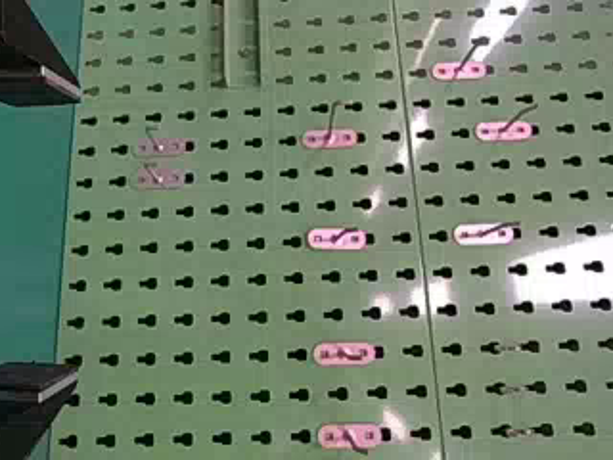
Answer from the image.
* **camera range to point (328, 77):** 25.5 inches
* **camera-to-point (497, 253) distance:** 23.5 inches
* **measured depth of point (248, 225):** 23.1 inches
* **spatial distance point (269, 324) to point (248, 225):** 5.6 inches
* **depth to point (269, 324):** 22.0 inches
* **depth to point (326, 321):** 22.2 inches
